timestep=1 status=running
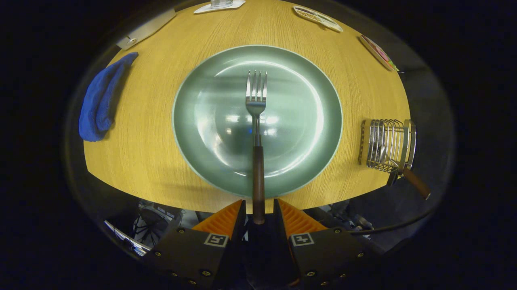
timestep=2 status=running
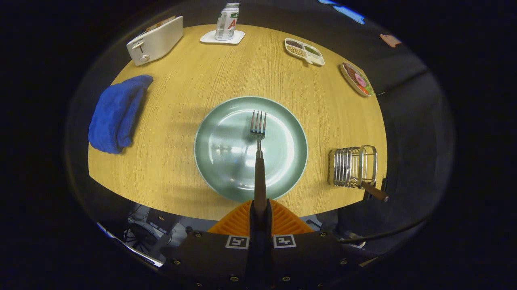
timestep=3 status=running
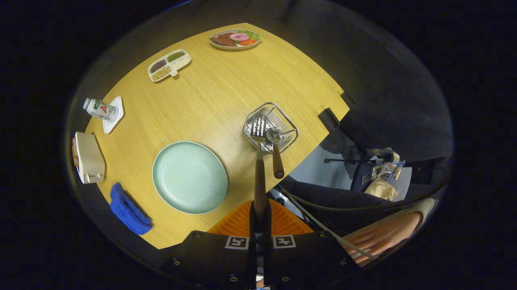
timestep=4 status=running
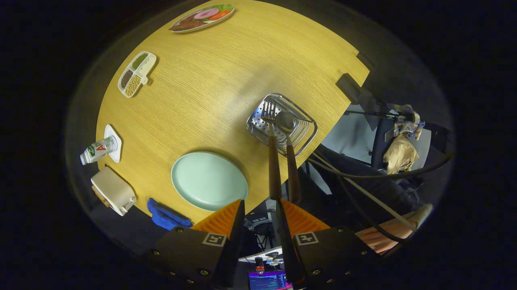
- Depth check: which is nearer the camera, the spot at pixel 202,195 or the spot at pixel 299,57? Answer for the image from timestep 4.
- The spot at pixel 299,57.
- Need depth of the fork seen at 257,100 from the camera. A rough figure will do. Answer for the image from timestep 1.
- 13 cm.
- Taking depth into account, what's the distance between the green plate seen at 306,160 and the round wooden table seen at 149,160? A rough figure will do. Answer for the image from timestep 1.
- 21 cm.
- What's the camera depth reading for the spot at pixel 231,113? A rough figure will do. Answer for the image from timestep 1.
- 14 cm.
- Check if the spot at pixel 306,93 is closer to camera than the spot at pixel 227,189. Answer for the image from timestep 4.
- Yes.
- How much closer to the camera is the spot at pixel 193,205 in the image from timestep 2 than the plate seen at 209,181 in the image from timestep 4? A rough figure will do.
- 12 cm.
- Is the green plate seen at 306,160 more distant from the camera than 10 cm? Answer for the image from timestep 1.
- Yes.
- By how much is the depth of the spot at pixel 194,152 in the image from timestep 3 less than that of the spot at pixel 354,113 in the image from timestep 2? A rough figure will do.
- 5 cm.
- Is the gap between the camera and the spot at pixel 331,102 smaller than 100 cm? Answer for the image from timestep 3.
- Yes.
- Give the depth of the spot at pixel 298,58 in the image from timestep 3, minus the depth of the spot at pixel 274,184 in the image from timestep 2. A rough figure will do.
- 16 cm.
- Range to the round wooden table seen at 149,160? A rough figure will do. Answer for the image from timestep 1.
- 13 cm.
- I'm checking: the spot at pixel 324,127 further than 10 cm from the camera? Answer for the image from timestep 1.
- Yes.
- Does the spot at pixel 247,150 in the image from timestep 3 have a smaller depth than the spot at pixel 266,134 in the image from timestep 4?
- No.
